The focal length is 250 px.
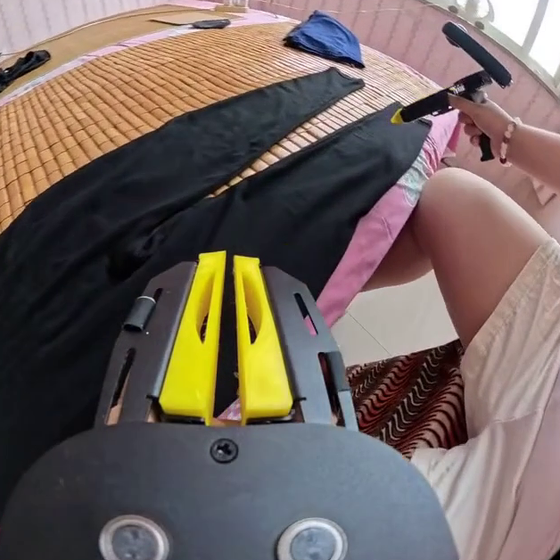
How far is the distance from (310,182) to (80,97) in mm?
577

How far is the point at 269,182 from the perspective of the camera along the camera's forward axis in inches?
12.74

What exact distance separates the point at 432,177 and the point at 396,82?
51.4cm

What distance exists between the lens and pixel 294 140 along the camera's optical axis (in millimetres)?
386

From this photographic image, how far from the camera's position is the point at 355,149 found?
400 millimetres

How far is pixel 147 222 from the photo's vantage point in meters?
0.25

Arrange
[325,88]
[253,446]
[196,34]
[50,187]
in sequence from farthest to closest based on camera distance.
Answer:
[196,34]
[325,88]
[50,187]
[253,446]

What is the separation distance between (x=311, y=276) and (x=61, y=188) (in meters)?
0.35

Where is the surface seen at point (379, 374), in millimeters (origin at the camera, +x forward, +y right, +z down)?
(505, 215, 200)

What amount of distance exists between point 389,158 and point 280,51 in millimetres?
572

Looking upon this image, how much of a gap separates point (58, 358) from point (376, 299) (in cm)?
99.3

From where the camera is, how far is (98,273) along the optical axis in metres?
0.22

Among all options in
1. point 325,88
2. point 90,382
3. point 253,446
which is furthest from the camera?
point 325,88

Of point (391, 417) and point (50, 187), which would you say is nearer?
point (50, 187)

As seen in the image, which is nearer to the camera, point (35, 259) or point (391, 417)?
point (35, 259)

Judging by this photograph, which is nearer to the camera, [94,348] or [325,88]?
[94,348]

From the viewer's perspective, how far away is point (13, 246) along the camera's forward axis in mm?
194

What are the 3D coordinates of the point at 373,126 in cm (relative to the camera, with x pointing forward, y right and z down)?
(45.8, 21.0, -31.4)

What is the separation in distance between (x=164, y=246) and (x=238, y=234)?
84 mm

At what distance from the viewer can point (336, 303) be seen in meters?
0.31

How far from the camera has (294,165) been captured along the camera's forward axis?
1.142 feet

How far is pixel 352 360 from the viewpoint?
0.84 m

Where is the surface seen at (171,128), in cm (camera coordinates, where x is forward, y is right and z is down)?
(33.0, -16.7, -24.2)
